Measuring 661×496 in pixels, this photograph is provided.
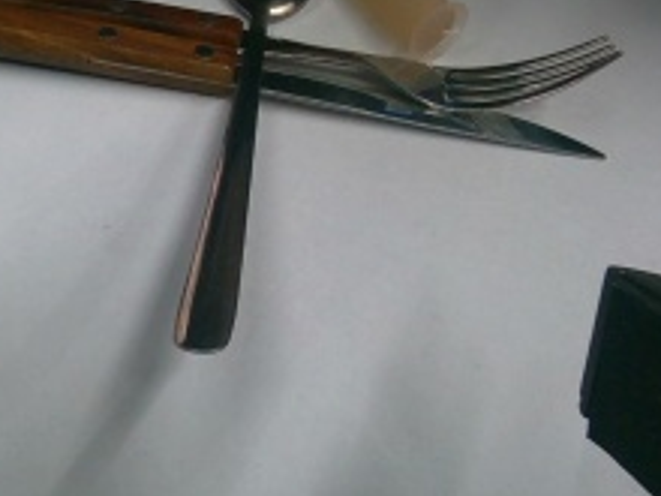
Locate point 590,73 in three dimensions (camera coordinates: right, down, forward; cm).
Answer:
(8.2, -5.7, 23.0)

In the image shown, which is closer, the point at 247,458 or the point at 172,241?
the point at 247,458

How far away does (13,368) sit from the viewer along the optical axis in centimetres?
12.4

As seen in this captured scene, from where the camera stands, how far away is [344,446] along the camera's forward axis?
0.133 metres

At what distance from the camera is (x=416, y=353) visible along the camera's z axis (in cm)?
15.1

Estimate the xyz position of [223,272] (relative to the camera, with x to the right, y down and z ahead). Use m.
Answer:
(-0.020, 0.004, 0.119)

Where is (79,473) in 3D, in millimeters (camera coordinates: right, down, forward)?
(-47, 43, 116)

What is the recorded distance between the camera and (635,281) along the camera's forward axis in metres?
0.084

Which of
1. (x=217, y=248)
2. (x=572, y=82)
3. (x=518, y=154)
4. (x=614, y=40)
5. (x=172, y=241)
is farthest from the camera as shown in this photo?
(x=614, y=40)

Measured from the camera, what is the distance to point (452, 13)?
20.7 cm

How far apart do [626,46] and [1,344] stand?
0.225m

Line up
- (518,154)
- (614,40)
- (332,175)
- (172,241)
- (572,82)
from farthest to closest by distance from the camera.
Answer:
(614,40)
(572,82)
(518,154)
(332,175)
(172,241)

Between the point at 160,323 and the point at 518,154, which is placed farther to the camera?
the point at 518,154

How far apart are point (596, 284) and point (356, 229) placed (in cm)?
6.1

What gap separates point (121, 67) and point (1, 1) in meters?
0.042

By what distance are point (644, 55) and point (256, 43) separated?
0.138 metres

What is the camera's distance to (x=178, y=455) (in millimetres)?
123

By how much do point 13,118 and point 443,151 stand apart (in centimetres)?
11.9

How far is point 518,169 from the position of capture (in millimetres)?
195

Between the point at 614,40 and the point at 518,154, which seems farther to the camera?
the point at 614,40

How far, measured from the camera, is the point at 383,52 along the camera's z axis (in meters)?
0.213

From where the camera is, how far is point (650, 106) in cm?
22.7

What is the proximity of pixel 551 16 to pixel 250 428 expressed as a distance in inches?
7.52
